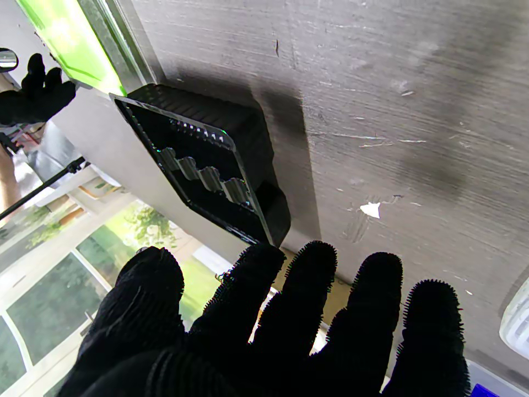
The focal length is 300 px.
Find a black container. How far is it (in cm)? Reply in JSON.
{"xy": [215, 124], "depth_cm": 17.5}
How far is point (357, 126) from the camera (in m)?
0.15
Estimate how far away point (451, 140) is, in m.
0.12
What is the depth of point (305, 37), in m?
0.14
